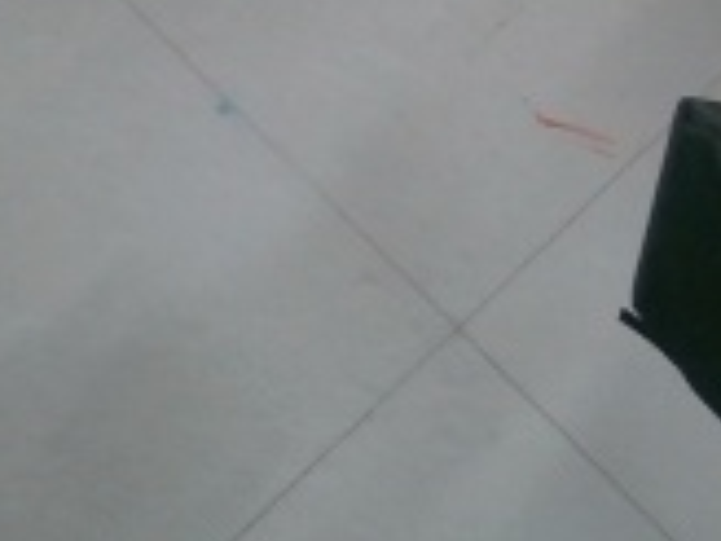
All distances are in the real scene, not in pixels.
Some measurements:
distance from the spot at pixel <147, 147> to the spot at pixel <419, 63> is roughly 4.9 centimeters
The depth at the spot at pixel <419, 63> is 16.4 centimeters.
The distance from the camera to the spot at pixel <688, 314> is 9.9 centimeters.
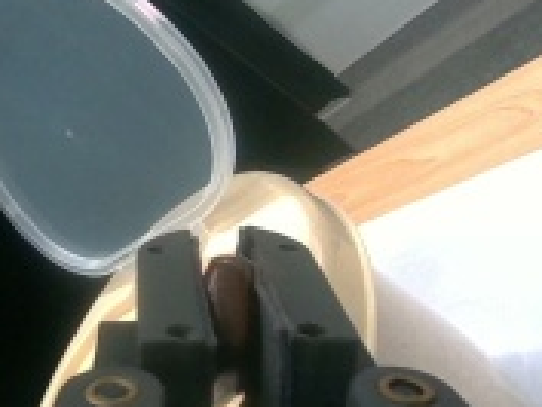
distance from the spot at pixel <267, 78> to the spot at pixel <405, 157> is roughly 151.1 centimeters
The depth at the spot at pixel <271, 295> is 8.9 centimeters.
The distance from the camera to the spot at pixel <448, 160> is 46.9 centimeters.
